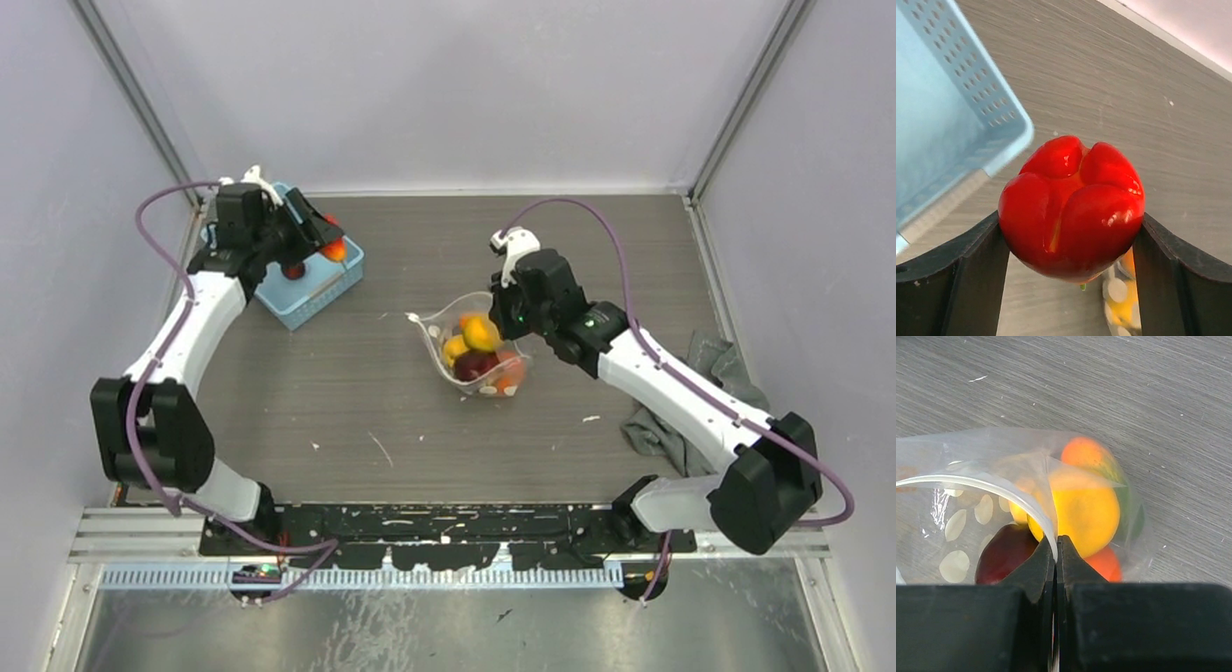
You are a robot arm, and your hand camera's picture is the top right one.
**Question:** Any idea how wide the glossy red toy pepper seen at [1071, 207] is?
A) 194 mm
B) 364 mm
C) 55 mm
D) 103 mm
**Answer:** C)

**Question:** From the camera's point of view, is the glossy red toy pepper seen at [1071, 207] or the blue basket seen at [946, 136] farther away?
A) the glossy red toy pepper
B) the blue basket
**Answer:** B)

